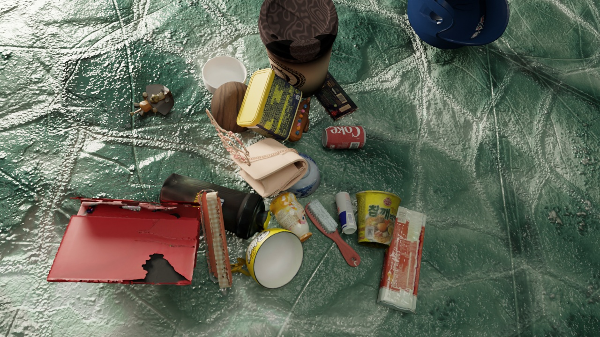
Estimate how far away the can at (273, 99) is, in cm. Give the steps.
Opposite edges: (271, 68), (250, 128)
Real size: about 14.4 cm
Apparent size = sqrt((271 - 250)^2 + (128 - 68)^2) = 64 px
Focal length: about 430 px
Depth = focal length * real size / apparent size = 430 * 14.4 / 64 = 96.8 cm
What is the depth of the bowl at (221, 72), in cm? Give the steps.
Opposite edges: (202, 79), (244, 65)
Real size: about 10.6 cm
Apparent size = sqrt((244 - 202)^2 + (79 - 65)^2) = 44 px
Depth = focal length * real size / apparent size = 430 * 10.6 / 44 = 103.6 cm
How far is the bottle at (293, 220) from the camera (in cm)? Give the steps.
Opposite edges: (277, 195), (307, 239)
Real size: about 11.2 cm
Apparent size = sqrt((307 - 277)^2 + (239 - 195)^2) = 53 px
Depth = focal length * real size / apparent size = 430 * 11.2 / 53 = 90.9 cm
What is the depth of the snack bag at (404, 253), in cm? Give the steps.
Opposite edges: (412, 210), (395, 309)
Real size: about 21.7 cm
Apparent size = sqrt((412 - 395)^2 + (309 - 210)^2) = 100 px
Depth = focal length * real size / apparent size = 430 * 21.7 / 100 = 93.3 cm
